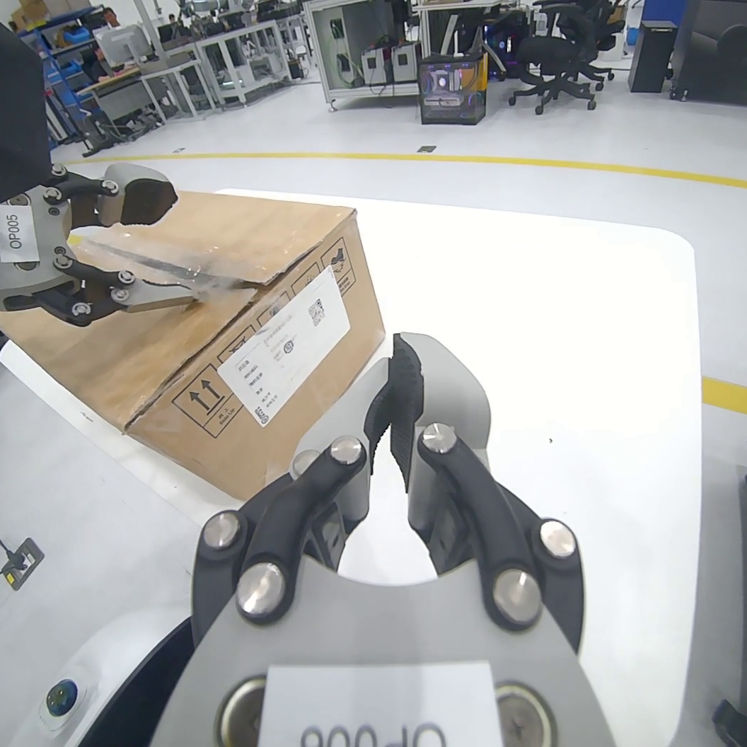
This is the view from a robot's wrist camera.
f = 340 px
Operator: I'm curious how long the white label near column 285, row 351 is. Give it in m. Number only.
Robot: 0.126
Operator: I'd like the distance from the camera to the box near column 150, row 372. Give it in m. Number only.
Robot: 0.211
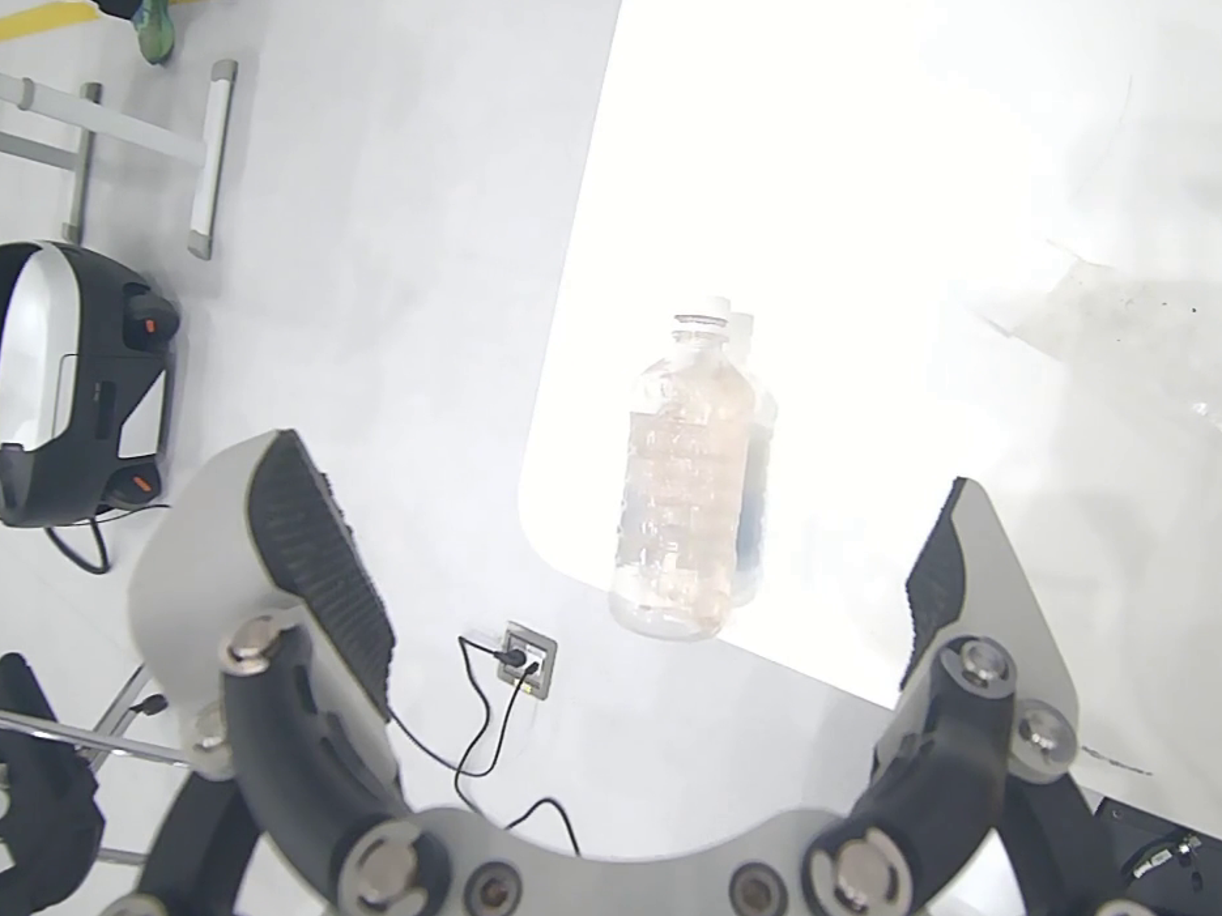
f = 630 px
Operator: I'm curious how long the bottle near column 692, row 401 is. Give it in m. Number only.
Robot: 0.184
Operator: I'd like the distance from the camera to the bottle near column 692, row 401. Give it in m. Number only.
Robot: 0.342
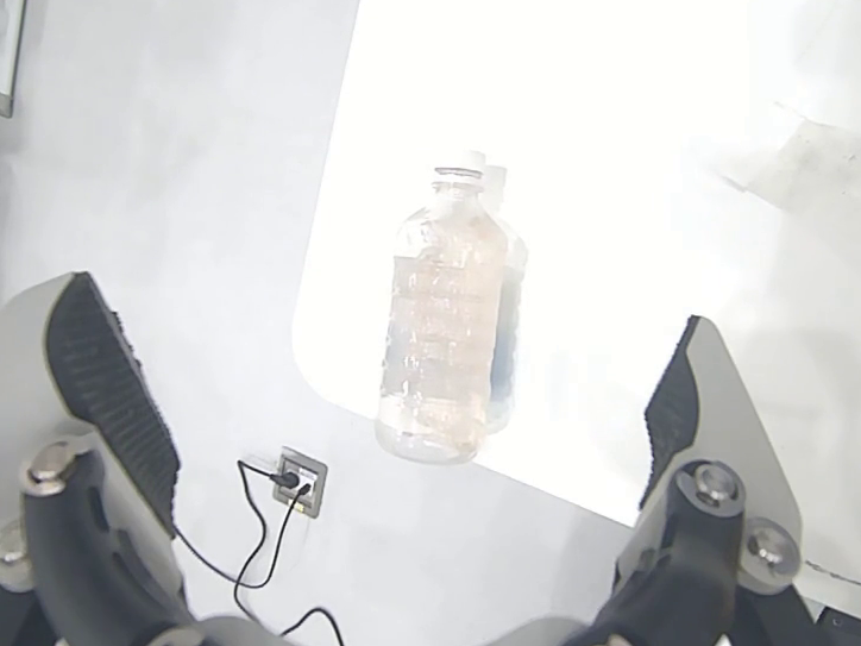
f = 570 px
Operator: I'd like the distance from the camera to the bottle near column 450, row 246. Give it in m. Number only.
Robot: 0.353
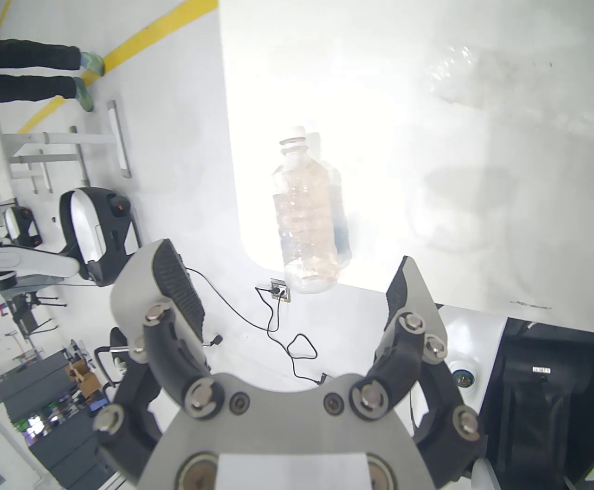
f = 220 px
Operator: I'd like the distance from the camera to the bottle near column 302, row 183. Give it in m. Number only.
Robot: 0.241
